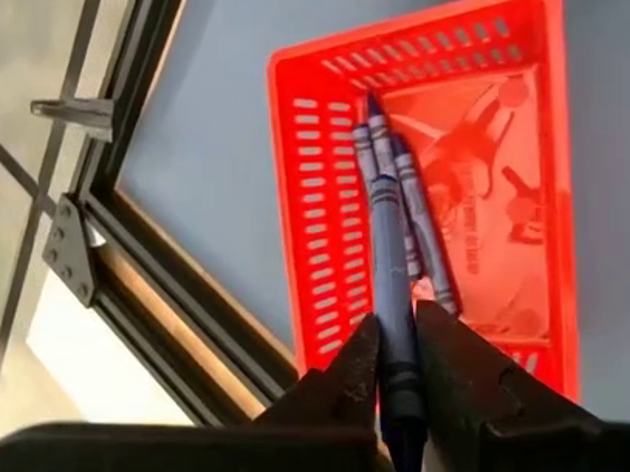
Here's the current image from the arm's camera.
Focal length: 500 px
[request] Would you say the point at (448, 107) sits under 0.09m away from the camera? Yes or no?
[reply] No.
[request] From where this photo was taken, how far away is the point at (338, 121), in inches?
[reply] It's roughly 9.4in from the lens.
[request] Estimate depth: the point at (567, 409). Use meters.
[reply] Maybe 0.062m.
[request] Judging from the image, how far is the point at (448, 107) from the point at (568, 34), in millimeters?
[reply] Around 55mm.
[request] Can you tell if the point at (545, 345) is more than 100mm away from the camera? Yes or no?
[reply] Yes.
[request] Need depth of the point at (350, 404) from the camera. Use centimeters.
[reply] It's 6.4cm away.
